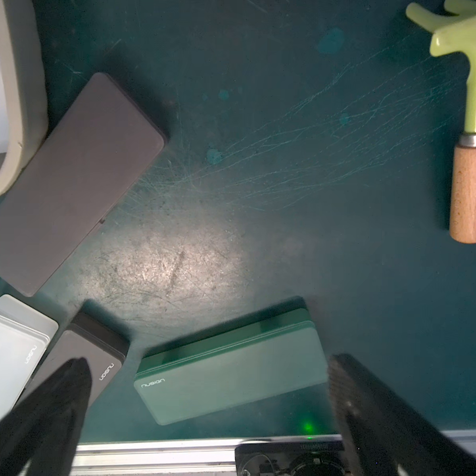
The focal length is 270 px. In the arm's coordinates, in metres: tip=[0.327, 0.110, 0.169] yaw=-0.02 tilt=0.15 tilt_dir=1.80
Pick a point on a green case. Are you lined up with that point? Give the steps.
Green case: pixel (266, 359)
Where the gripper would land: (211, 229)
Gap right in the image ≈ 0.056 m
Gap up in the image ≈ -0.123 m
Image right, in the arm's axes = (cos(yaw), sin(yaw)) = (cos(-0.02), sin(-0.02)) = (1.000, -0.020)
Image up, in the arm's axes = (-sin(yaw), cos(yaw)) = (0.020, 1.000)
Move = gap right * image right + gap up * image up = 0.056 * (1.000, -0.020) + (-0.123) * (0.020, 1.000) = (0.054, -0.124) m
Goal = tip + move = (0.327, 0.110) + (0.054, -0.124) = (0.381, -0.014) m
Distance to move = sqrt(0.054^2 + (-0.124)^2) = 0.135 m
Lined up (within 0.02 m)? 0.135 >= 0.02, so no
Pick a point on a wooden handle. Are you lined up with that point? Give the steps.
Wooden handle: pixel (472, 161)
Where the gripper would land: (211, 229)
Gap right in the image ≈ 0.195 m
Gap up in the image ≈ 0.061 m
Image right, in the arm's axes = (cos(yaw), sin(yaw)) = (cos(-0.02), sin(-0.02)) = (1.000, -0.020)
Image up, in the arm's axes = (-sin(yaw), cos(yaw)) = (0.020, 1.000)
Move = gap right * image right + gap up * image up = 0.195 * (1.000, -0.020) + 0.061 * (0.020, 1.000) = (0.196, 0.057) m
Goal = tip + move = (0.327, 0.110) + (0.196, 0.057) = (0.523, 0.167) m
Distance to move = sqrt(0.196^2 + 0.057^2) = 0.204 m
Lined up (within 0.02 m)? 0.204 >= 0.02, so no
